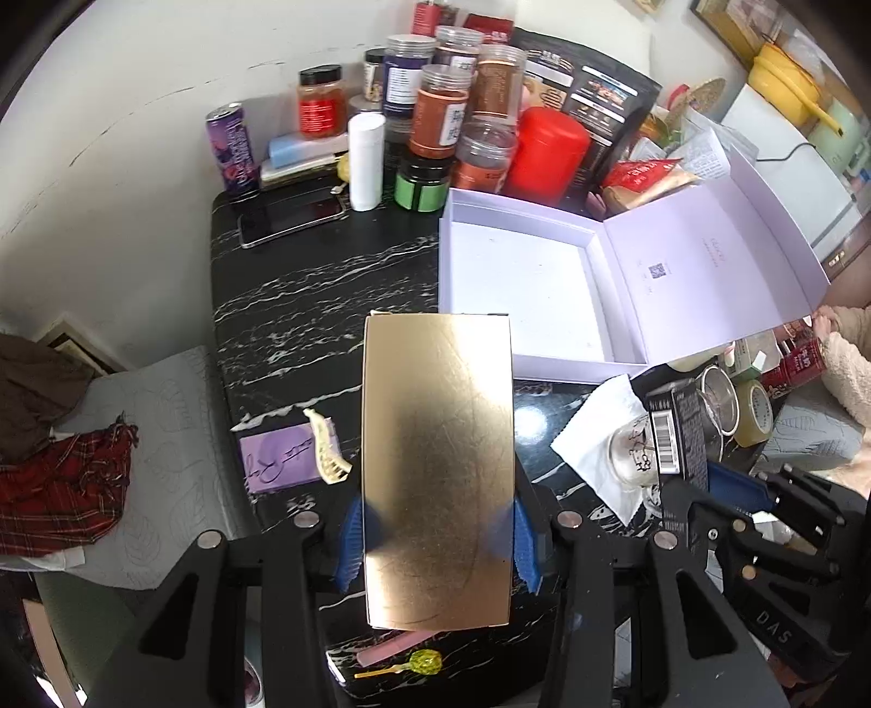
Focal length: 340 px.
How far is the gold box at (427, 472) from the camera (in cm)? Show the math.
True span ≈ 4.3 cm
Opposite edges: (362, 472), (513, 472)
Span in pixels = 513 - 362 = 151 px
Distance = focal length * true span / span in pixels = 340 * 4.3 / 151 = 9.7 cm
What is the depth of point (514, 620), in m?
0.242
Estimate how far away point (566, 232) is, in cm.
40.9
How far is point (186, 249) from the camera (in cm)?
46.0
